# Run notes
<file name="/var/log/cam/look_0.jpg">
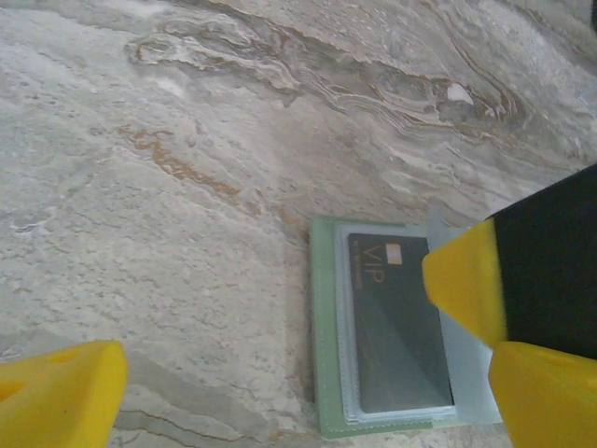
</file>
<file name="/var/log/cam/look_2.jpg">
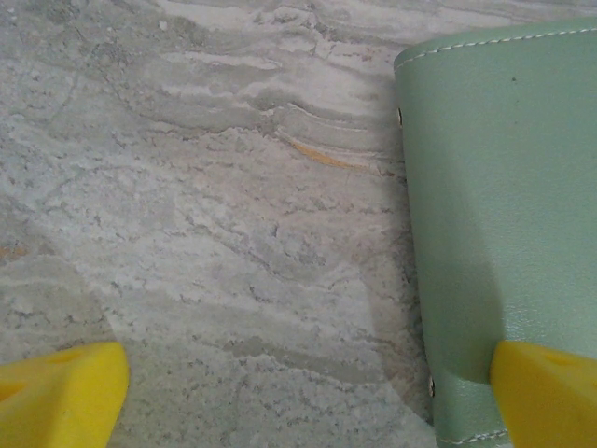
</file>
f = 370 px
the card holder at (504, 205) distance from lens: 3.5 in
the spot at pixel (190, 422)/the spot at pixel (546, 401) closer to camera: the spot at pixel (546, 401)
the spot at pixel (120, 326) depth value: 3.8 in
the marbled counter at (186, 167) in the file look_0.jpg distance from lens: 7.7 in
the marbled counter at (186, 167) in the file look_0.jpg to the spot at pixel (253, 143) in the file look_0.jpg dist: 1.6 in
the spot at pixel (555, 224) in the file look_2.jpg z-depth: 3.5 in
